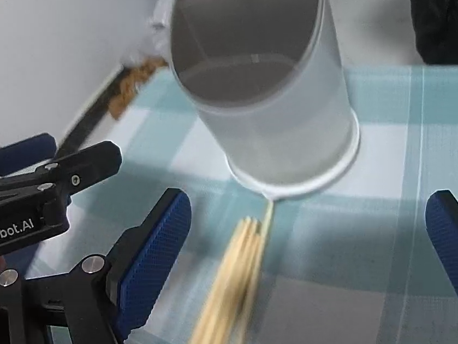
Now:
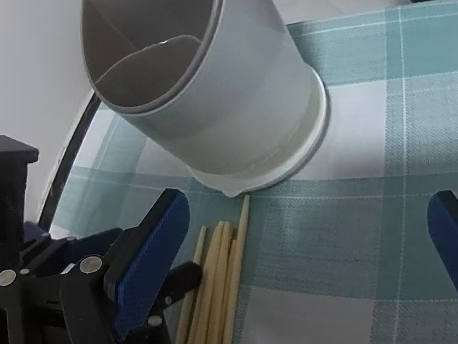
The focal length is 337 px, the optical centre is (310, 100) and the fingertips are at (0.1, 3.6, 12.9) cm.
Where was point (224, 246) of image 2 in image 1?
[250, 240]
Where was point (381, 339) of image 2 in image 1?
[389, 326]
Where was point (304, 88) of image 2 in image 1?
[346, 120]
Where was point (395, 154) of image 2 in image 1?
[410, 183]
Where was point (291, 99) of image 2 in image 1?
[337, 127]
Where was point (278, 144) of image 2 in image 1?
[319, 160]
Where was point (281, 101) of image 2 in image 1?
[332, 126]
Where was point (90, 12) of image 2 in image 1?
[179, 18]
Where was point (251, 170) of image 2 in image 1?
[290, 180]
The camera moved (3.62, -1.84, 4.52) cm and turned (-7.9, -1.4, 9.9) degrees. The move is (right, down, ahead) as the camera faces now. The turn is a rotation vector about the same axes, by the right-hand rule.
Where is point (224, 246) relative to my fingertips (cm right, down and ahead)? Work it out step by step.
In image 1: (250, 240)
Lens distortion: too large to triangulate
Estimated depth ≈ 19.6 cm
Right of the camera ≈ -5.5 cm
Down from the camera ≈ 9.3 cm
Offset = (right, down, depth) - fingertips = (-5.5, 9.3, 19.6) - (0.1, 3.6, 12.9) = (-5.6, 5.7, 6.7) cm
Between the fingers? no
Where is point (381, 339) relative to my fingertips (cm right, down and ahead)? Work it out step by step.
In image 1: (389, 326)
Lens distortion: noticeable, but triangulation still works here
Corrected for the turn = (389, 326) rotated by (7.9, 1.4, -9.9) degrees = (423, 250)
Shift in y = 250 - 339 = -89 px
Pixels from centre = 250 - 100 = 150 px
Depth = (focal length * move down - pixels from centre * move ahead) / shift = (337 * (-1.84) - 150 * 4.52) / (-89) = (-620.08 - 678) / (-89) = -1298.08 / (-89) = 14.6 cm
Right of the camera ≈ 3.8 cm
Down from the camera ≈ 12.9 cm
Offset = (right, down, depth) - fingertips = (3.8, 12.9, 14.6) - (0.1, 3.6, 12.9) = (3.7, 9.3, 1.7) cm
Between the fingers? no
